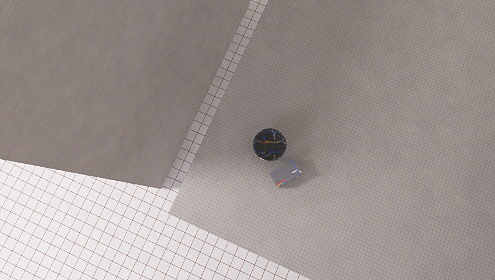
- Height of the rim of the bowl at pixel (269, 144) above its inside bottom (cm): 3.8 centimetres
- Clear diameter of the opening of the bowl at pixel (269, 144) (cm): 7.9 centimetres
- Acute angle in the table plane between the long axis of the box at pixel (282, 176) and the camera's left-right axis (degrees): 29 degrees
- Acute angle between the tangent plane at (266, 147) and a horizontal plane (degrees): 0 degrees
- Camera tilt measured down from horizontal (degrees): 79 degrees
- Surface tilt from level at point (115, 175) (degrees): 90 degrees
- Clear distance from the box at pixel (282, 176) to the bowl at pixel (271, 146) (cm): 2.0 centimetres
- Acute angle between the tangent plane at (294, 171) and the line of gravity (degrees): 90 degrees
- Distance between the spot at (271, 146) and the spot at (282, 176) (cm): 8.5 centimetres
